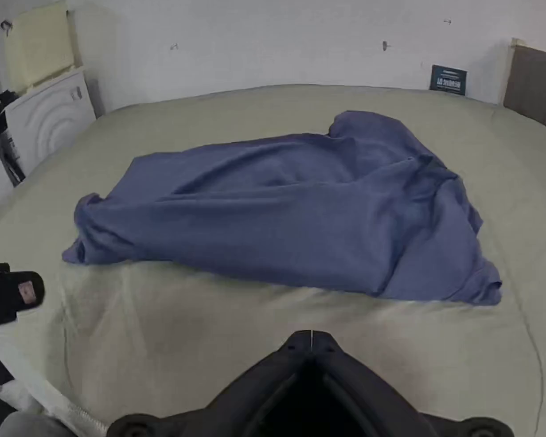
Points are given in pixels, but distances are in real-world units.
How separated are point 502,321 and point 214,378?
28.0cm

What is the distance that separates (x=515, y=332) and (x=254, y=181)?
0.384 metres

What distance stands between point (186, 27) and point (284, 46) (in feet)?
1.627

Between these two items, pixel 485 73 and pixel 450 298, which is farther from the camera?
pixel 485 73

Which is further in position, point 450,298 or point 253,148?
point 253,148

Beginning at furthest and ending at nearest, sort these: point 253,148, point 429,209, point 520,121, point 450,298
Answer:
point 520,121, point 253,148, point 429,209, point 450,298

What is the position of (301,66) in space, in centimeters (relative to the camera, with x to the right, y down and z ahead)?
(10.1, -66.0, 96.5)

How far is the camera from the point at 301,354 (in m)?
0.084

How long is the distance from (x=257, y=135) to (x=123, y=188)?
30.0 centimetres

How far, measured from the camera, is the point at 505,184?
0.999 ft

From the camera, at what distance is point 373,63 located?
34.65 inches

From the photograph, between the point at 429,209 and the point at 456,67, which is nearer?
the point at 429,209

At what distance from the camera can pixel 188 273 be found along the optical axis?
10.80 inches

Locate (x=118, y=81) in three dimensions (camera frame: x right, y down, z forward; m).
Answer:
(-0.941, -0.788, 1.184)

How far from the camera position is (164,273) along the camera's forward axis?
27.9cm

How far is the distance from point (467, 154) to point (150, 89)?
1.442 meters

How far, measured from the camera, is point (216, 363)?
197 mm

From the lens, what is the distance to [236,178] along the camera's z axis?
1.282 ft

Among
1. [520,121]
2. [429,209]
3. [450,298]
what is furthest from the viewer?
[520,121]

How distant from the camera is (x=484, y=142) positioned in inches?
16.74

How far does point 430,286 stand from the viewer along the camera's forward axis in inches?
8.03

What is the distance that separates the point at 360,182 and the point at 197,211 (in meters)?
0.208

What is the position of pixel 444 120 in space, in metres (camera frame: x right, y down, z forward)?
(0.448, -0.271, 0.534)
